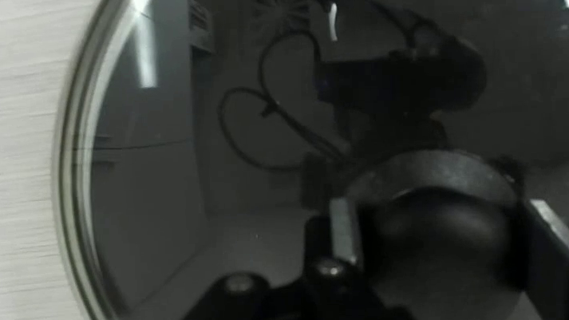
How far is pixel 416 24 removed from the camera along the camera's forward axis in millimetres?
208

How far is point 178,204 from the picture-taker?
23.1 centimetres

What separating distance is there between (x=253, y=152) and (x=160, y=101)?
0.127 feet

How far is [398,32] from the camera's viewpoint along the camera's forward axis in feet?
0.685

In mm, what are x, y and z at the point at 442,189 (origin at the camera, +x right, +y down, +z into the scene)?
(42, 8, 154)

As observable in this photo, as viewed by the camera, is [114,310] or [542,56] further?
[114,310]

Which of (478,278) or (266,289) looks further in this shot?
(478,278)

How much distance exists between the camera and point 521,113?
20.7 cm

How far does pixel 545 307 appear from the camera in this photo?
0.142 metres

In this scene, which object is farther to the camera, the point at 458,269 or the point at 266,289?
the point at 458,269

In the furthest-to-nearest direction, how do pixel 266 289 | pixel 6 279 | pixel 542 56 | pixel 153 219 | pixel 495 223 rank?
pixel 6 279, pixel 153 219, pixel 542 56, pixel 495 223, pixel 266 289

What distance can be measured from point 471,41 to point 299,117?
68 millimetres

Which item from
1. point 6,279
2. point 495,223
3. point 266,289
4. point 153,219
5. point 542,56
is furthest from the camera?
point 6,279

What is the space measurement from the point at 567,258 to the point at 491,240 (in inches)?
0.86

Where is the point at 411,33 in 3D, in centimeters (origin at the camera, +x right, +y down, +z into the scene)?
(4.6, -4.5, 20.8)

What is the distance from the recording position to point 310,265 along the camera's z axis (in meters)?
0.126

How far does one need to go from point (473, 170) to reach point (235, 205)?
0.333 feet

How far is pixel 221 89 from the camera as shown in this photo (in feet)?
0.724

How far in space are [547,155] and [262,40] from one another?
11.2 cm

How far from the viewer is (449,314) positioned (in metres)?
0.154

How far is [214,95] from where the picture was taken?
0.221 meters

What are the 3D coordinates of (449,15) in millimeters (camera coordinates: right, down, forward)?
(59, -51, 206)

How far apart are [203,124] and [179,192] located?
29 millimetres
